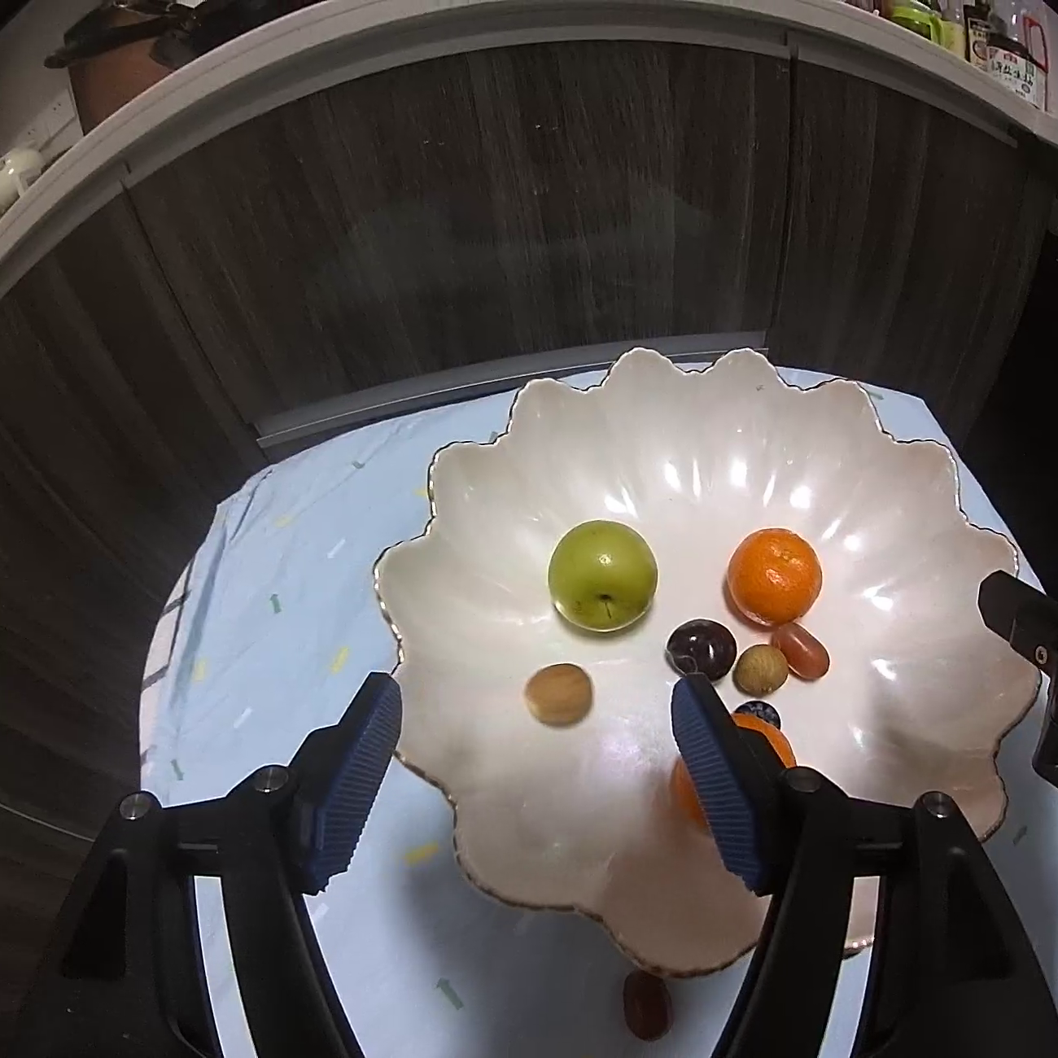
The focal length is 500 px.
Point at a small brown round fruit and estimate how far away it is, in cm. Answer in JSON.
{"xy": [557, 691], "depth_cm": 19.9}
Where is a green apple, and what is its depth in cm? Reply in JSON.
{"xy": [601, 575], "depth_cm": 20.5}
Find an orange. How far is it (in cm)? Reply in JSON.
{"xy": [774, 575], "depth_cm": 20.2}
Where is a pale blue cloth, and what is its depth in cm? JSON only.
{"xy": [281, 588], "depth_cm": 27.5}
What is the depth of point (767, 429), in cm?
25.3
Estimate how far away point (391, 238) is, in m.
0.355
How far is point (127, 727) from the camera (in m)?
0.561
